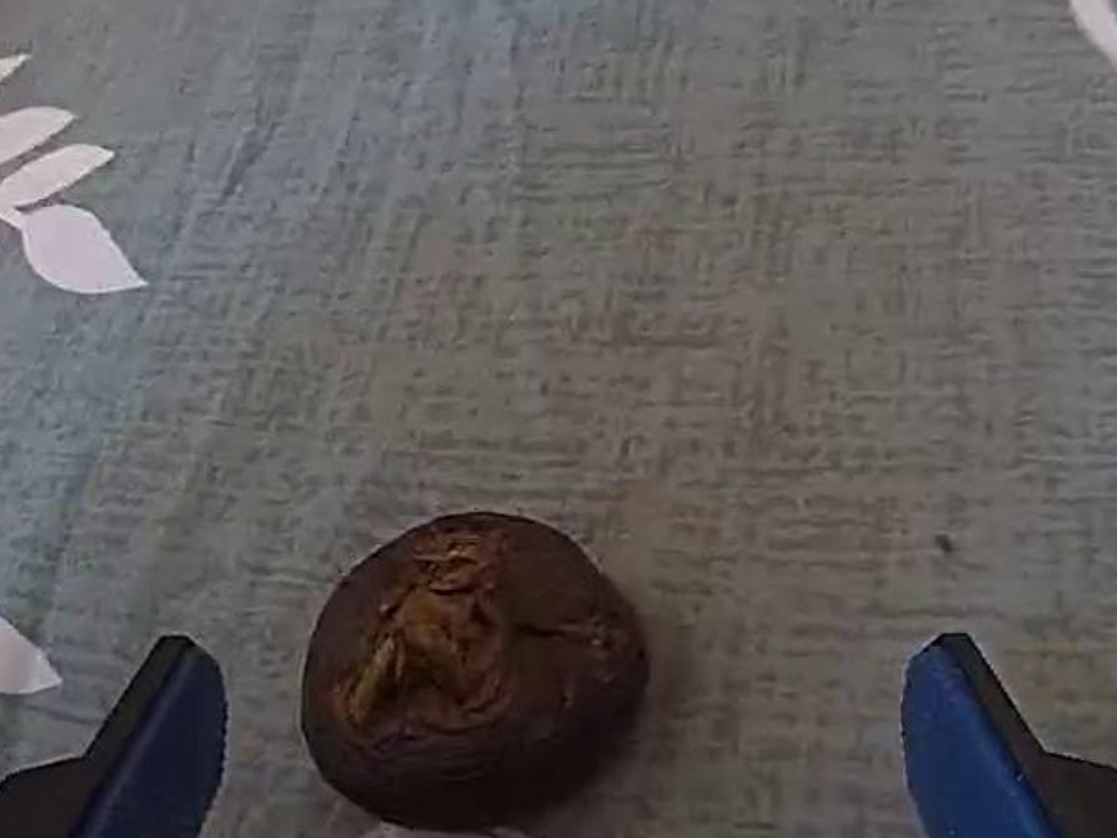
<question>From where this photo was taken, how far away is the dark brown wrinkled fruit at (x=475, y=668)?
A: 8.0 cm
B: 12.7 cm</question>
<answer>B</answer>
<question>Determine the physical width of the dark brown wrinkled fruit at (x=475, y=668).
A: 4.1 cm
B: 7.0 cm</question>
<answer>A</answer>
